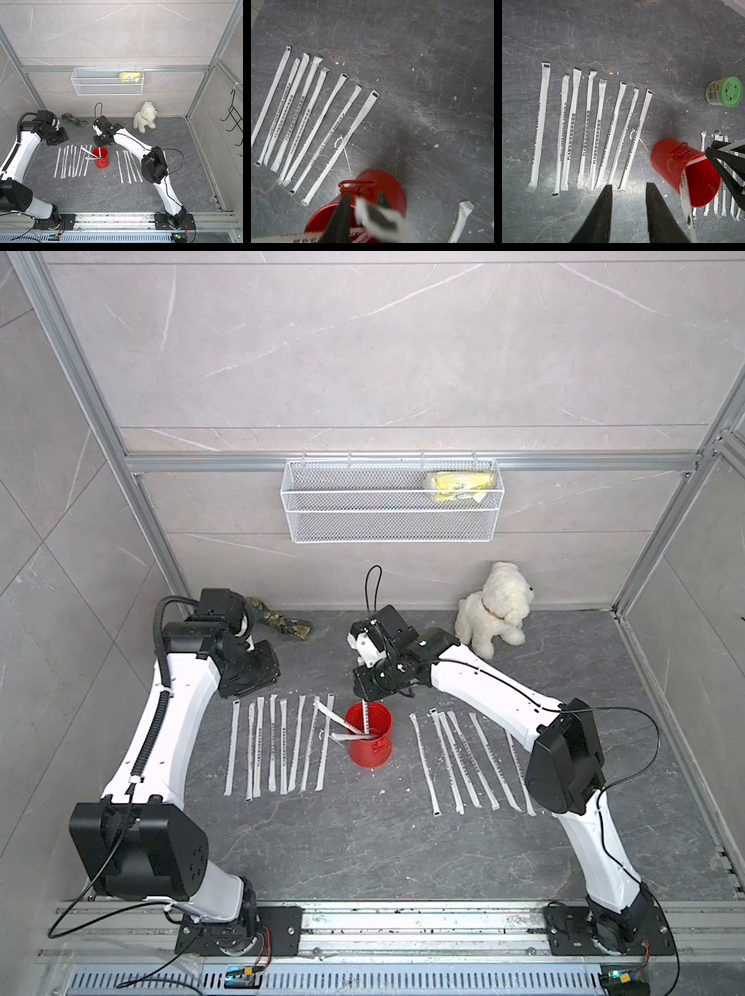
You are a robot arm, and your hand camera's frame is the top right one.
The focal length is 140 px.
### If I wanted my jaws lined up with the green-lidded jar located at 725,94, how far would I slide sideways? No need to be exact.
The lateral offset of the green-lidded jar located at 725,94 from the gripper fingertips is 23 centimetres right.

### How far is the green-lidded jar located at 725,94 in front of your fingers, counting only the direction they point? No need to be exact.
Looking down the gripper's axis, the fingertips are behind the green-lidded jar located at 725,94 by 25 centimetres.

